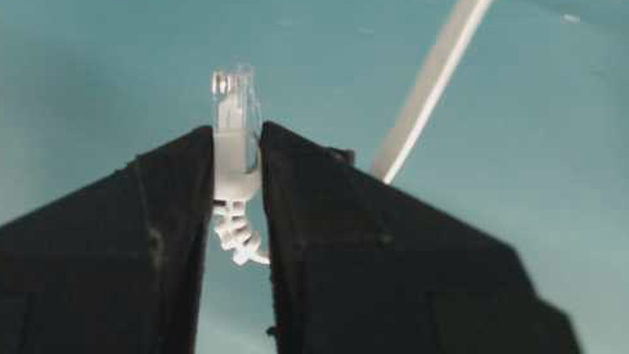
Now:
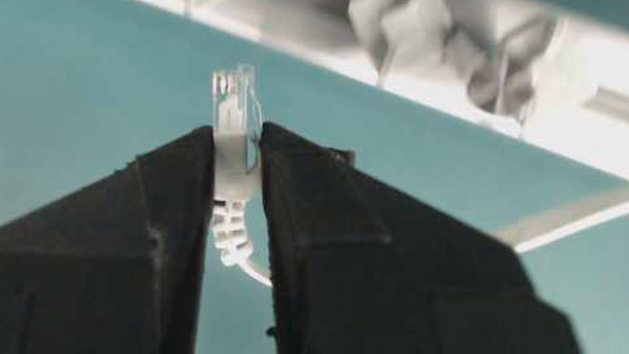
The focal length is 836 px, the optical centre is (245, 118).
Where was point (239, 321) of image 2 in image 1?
[79, 103]
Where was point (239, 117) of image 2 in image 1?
moved
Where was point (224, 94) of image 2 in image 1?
moved
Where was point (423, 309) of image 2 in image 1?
on the gripper
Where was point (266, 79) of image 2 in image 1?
out of view
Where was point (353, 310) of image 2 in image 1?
on the gripper
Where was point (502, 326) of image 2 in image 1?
on the gripper
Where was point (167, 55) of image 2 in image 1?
out of view
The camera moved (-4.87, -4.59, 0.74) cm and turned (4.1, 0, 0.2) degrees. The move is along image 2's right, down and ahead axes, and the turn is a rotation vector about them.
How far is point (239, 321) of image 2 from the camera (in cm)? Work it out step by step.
Match in image 1: (79, 103)
Lens distortion: small
Without the rotation = (79, 103) rotated by (-4.1, 0, -0.2) degrees = (79, 163)
Parallax in x = 79 - 239 = -160 px
Pixels from centre = 79 - 245 = -166 px
Depth = (focal length * move right - pixels from centre * move ahead) / parallax = (836 * (-4.87) - (-166) * 0.74) / (-160) = (-4071.32 - (-122.84)) / (-160) = -3948.48 / (-160) = 24.7 cm
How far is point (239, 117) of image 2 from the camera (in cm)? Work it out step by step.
Match in image 1: it moved, so can't triangulate
Depth by eye ~ 15.8 cm
